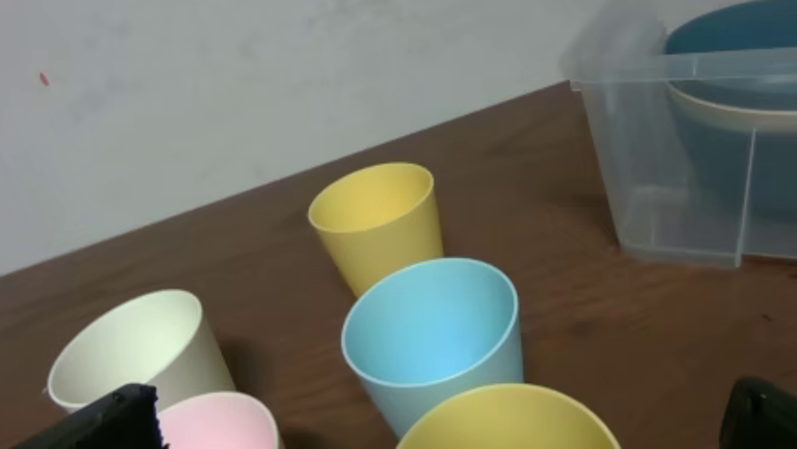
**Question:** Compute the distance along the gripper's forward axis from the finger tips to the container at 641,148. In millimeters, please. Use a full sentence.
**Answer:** The fingertips would come level with the container at 641,148 after a forward move of 247mm.

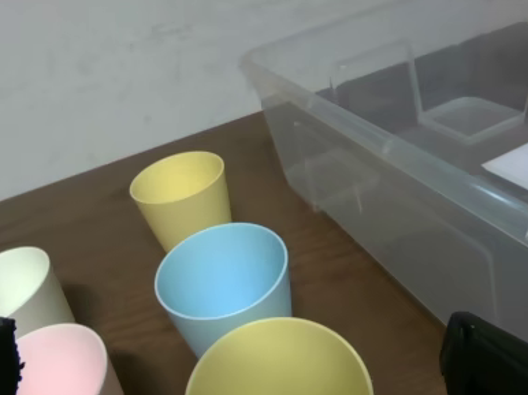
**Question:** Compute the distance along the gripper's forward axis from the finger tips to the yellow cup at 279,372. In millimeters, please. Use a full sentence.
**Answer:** The fingertips would come level with the yellow cup at 279,372 after a forward move of 87mm.

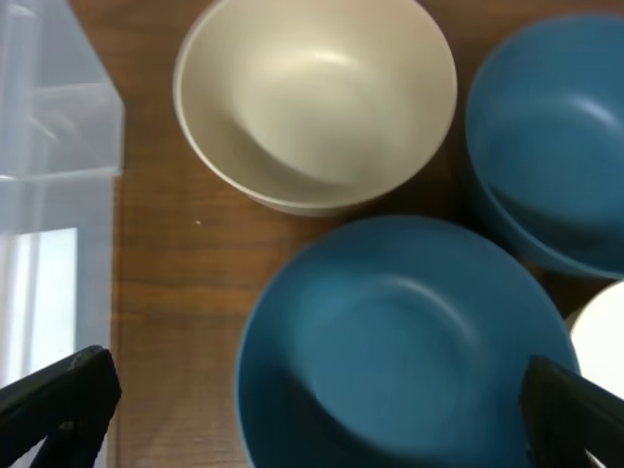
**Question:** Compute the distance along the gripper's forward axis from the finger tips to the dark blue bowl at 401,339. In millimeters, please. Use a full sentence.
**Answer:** The fingertips would come level with the dark blue bowl at 401,339 after a forward move of 145mm.

